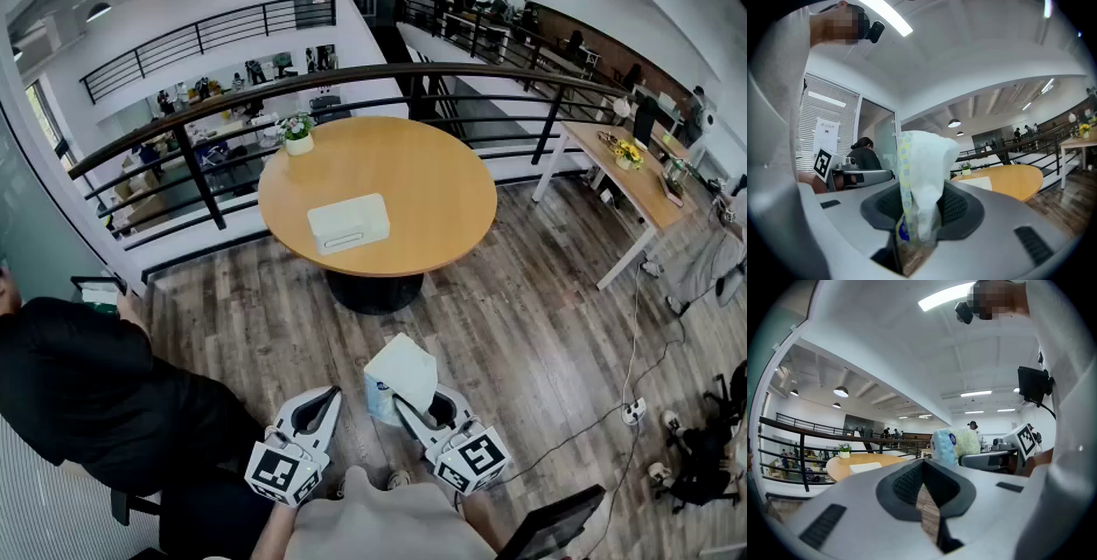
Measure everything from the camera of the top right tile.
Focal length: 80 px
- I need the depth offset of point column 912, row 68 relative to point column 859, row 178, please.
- 1.71 meters.
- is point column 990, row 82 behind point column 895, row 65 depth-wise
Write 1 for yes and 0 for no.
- 0
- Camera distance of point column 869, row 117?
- 1.28 meters.
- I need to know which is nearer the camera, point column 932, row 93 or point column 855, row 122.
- Point column 855, row 122.
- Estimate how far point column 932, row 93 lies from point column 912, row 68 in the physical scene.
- 1.06 meters.
